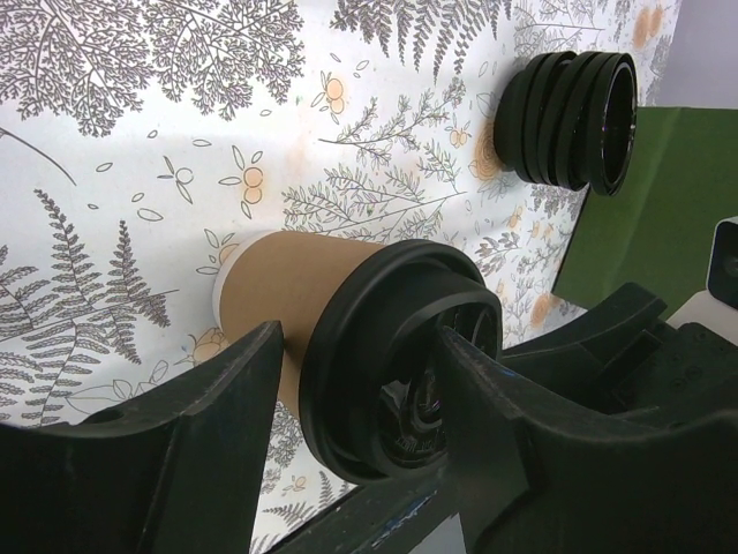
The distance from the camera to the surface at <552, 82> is 11 inches.
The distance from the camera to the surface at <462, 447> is 4 inches.
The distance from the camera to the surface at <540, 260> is 17 inches.
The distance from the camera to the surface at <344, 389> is 5 inches.
